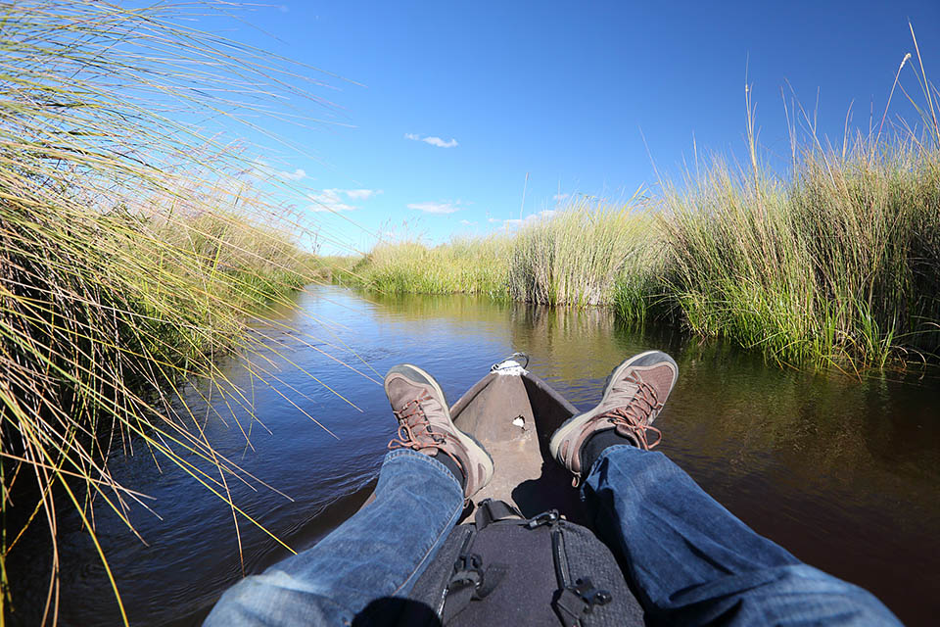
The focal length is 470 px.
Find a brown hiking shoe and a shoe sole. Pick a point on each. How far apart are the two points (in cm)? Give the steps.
Brown hiking shoe: pixel (433, 425), depth: about 92.1 cm
Shoe sole: pixel (456, 430), depth: about 92.3 cm
Difference across the image: about 4.7 cm
Depth difference = 92.3 - 92.1 = 0.2 cm
Straight-line distance = sqrt(difference across the image^2 + depth difference^2) = sqrt(4.7^2 + 0.2^2) = 4.7 cm
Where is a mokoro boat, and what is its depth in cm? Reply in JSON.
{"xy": [519, 437], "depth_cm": 115.5}
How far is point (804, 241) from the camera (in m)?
1.671
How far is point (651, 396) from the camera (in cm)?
98.3
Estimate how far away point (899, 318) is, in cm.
153.6
